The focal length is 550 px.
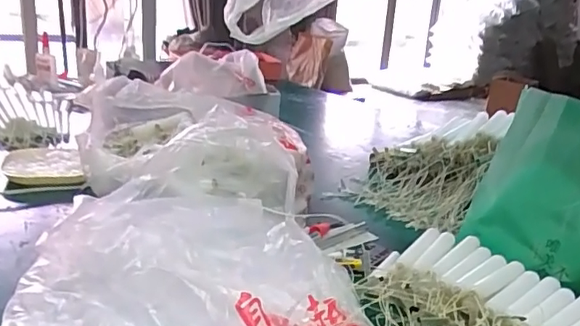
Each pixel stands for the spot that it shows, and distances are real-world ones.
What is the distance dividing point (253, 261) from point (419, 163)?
51.8 centimetres

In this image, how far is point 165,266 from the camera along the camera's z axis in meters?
0.528

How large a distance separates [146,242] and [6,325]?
14.2cm

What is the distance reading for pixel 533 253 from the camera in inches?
22.86

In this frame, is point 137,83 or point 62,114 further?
point 62,114

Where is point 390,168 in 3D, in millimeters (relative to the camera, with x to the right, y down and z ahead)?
(185, 11, 994)

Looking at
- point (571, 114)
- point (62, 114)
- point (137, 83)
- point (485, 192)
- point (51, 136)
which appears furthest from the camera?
point (62, 114)

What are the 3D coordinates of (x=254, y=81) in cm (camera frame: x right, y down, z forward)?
(-7.1, -16.7, 116.2)

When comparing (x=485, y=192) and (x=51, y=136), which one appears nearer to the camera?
(x=485, y=192)

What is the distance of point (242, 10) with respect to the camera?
644 millimetres

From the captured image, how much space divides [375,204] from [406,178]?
100 millimetres

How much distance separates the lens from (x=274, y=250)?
509mm

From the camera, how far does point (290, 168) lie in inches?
23.53

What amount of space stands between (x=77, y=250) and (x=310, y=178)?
14.22 inches

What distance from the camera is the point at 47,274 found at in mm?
592

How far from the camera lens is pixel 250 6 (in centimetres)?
64.9

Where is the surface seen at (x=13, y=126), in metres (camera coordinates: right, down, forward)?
(-0.542, -0.070, 1.150)

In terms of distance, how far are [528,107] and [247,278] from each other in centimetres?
38.5

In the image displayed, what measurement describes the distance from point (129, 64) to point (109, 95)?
0.359m

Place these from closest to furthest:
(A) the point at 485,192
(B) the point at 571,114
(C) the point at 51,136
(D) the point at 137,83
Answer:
1. (B) the point at 571,114
2. (A) the point at 485,192
3. (D) the point at 137,83
4. (C) the point at 51,136

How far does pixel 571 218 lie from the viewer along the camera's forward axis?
0.549m

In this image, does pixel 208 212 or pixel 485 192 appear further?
pixel 485 192

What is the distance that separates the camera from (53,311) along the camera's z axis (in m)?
0.514
